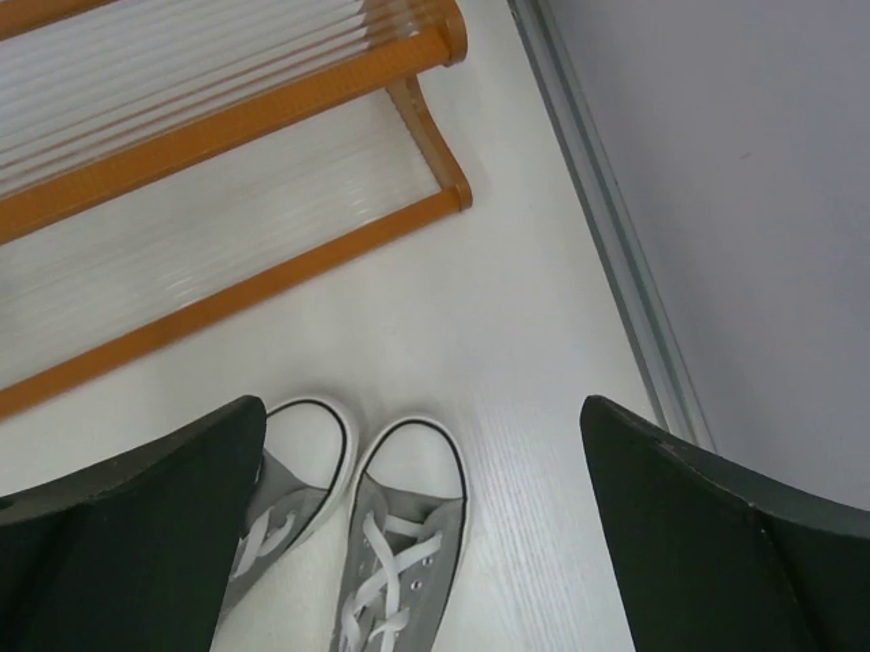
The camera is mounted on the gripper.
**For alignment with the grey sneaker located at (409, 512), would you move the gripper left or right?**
Left

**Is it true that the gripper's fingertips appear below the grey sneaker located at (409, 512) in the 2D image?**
No

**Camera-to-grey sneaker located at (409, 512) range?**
Approximately 15 inches

